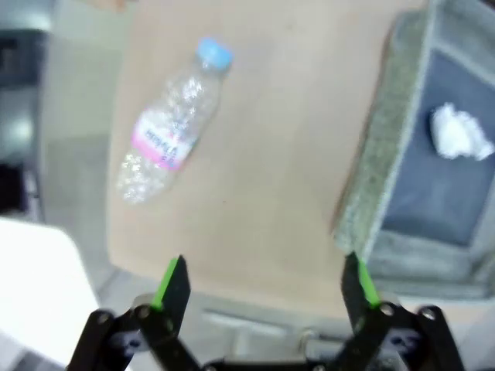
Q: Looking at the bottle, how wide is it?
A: Approx. 0.057 m.
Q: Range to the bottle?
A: Approx. 0.235 m.
